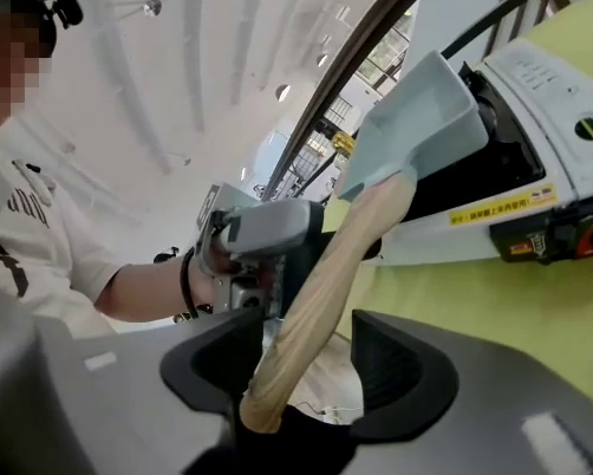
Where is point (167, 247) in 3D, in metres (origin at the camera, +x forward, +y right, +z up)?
(4.007, -3.234, -0.293)

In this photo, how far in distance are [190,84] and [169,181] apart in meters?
2.31

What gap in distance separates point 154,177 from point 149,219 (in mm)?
980

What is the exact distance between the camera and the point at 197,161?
13.850ft

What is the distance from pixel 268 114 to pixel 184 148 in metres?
3.03

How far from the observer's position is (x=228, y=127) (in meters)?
4.54

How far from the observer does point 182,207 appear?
4167 mm

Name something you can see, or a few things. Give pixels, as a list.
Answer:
- handle (328, 274)

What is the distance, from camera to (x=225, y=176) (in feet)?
15.85

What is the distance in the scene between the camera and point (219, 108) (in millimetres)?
4159

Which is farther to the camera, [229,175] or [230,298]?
[229,175]

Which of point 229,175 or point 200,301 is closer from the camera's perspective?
point 200,301

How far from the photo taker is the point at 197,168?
167.81 inches

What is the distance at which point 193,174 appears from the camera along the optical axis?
13.834 feet

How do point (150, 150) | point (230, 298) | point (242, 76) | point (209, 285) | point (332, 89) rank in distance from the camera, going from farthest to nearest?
point (242, 76) > point (150, 150) > point (332, 89) > point (209, 285) > point (230, 298)

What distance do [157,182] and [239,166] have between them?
2316 mm

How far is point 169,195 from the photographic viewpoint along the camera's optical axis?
3906 mm

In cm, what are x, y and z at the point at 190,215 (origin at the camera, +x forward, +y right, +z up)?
(434.6, -277.7, 53.7)
